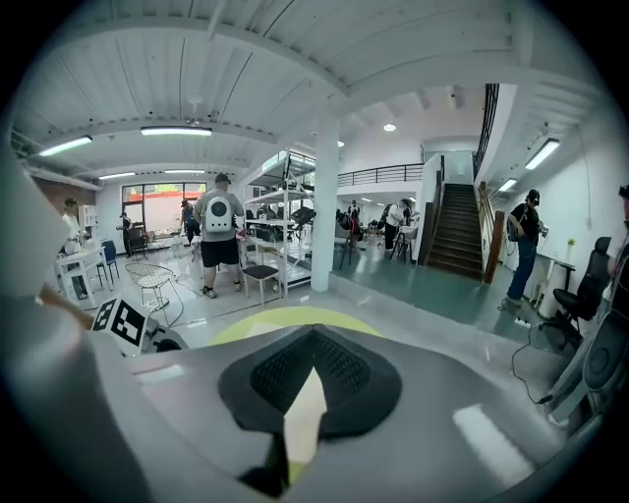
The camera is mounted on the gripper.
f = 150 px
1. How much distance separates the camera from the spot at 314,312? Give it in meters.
0.626 meters
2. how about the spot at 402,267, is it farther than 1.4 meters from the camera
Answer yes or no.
yes
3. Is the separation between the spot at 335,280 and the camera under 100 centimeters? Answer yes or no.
no
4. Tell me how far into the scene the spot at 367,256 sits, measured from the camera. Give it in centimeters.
321.5 centimeters
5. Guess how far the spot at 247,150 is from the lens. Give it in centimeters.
321.7 centimeters
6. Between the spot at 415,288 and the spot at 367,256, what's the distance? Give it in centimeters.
152.4 centimeters
